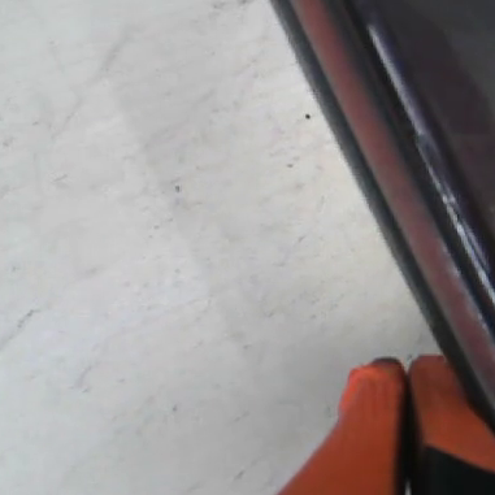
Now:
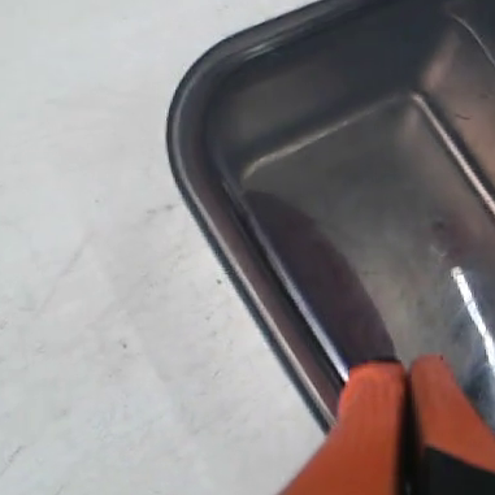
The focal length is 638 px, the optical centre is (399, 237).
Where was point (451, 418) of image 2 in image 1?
on the gripper
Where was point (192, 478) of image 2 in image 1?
[263, 373]
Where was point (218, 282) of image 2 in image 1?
[307, 117]
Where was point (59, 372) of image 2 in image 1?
[87, 214]
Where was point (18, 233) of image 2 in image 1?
[31, 11]
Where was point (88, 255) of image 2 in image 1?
[130, 56]
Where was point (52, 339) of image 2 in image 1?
[78, 169]
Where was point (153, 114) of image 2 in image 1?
out of view
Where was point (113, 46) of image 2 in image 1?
out of view
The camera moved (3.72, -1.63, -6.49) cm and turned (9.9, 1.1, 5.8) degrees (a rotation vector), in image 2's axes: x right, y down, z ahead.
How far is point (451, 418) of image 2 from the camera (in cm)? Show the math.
Match in image 1: it moves with the camera, so can't triangulate
Depth by eye ~ 9.2 cm
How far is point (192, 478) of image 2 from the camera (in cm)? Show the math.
Match in image 1: (263, 373)
Lens distortion: small
Without the rotation = (263, 373) rotated by (-9.9, -1.1, -5.8) degrees = (263, 509)
Parallax in x = 263 - 192 = 71 px
Pixels from centre = 263 - 399 = -136 px
Depth = (focal length * move right - pixels from centre * move ahead) / parallax = (638 * 3.72 - (-136) * (-6.49)) / 71 = (2373.36 - 882.64) / 71 = 1490.72 / 71 = 21.0 cm
